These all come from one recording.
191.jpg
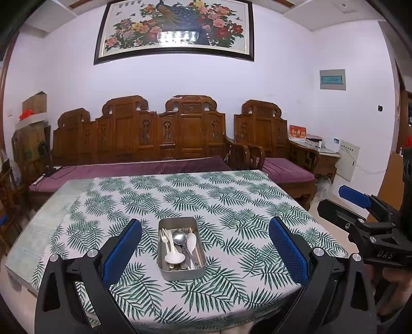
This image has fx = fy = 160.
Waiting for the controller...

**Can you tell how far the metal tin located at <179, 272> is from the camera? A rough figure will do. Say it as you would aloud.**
thirty-three centimetres

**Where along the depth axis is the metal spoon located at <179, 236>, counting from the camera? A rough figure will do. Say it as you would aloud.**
forty-five centimetres

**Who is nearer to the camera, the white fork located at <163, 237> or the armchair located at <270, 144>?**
the white fork

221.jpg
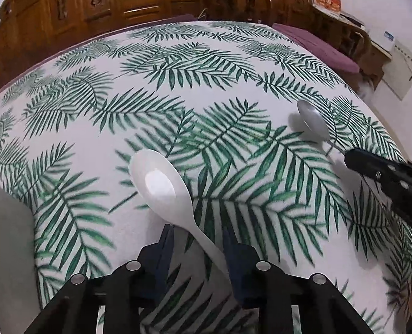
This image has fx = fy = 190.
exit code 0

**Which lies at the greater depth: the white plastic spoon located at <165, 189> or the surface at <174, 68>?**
the surface at <174, 68>

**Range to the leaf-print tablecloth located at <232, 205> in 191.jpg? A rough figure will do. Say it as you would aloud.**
sixty-seven centimetres

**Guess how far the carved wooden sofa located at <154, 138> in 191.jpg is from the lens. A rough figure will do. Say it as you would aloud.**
one hundred fifty centimetres

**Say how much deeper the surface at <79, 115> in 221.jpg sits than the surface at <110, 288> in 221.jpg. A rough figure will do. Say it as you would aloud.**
fourteen centimetres

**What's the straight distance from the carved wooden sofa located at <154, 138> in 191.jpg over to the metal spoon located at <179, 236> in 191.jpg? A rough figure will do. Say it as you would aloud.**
one hundred twenty-six centimetres

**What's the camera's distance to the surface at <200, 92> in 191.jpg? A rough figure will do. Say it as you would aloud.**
one hundred forty-nine centimetres

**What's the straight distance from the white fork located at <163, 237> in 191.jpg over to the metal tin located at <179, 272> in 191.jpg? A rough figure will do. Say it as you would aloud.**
seventeen centimetres

